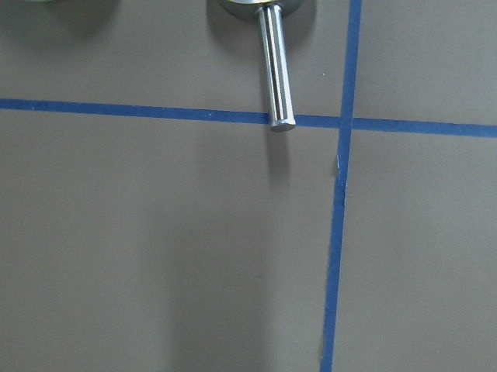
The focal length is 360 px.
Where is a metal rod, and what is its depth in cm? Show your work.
Position in the image: (282, 119)
Opposite edges: (266, 69), (286, 66)
Span in the image = sqrt((286 - 266)^2 + (69 - 66)^2) = 20 px
Actual span ≈ 1.5 cm
Distance from the camera = focal length * actual span / span in the image = 360 * 1.5 / 20 = 27.0 cm
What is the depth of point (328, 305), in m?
0.307
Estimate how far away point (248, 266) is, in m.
0.315
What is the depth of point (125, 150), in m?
0.329
